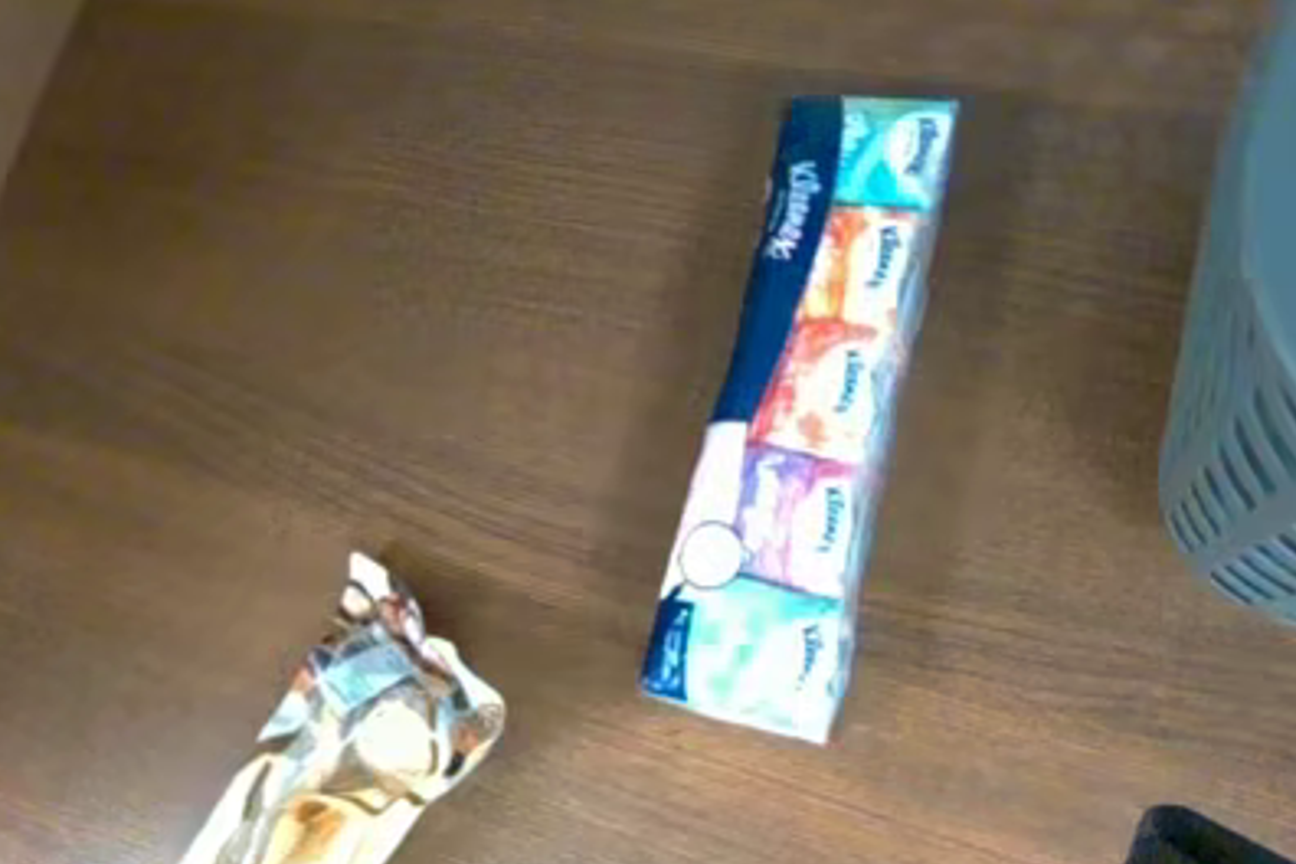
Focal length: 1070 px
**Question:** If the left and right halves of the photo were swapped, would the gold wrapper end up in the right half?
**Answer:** yes

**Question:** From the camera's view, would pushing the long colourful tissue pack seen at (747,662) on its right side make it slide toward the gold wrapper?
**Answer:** yes

